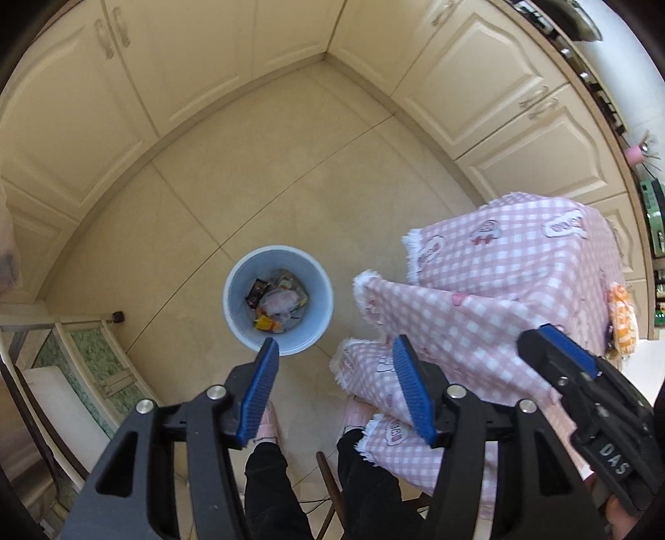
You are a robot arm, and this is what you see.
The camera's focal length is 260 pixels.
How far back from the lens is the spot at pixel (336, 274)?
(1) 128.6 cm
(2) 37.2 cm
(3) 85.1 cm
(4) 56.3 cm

3

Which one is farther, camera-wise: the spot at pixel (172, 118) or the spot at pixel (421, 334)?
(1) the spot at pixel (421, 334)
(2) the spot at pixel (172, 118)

2

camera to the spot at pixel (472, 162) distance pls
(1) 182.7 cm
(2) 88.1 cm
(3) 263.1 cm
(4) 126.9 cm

2

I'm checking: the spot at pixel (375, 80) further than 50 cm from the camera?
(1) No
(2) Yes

2

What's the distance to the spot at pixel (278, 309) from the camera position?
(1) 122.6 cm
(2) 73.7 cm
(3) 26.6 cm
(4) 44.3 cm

2

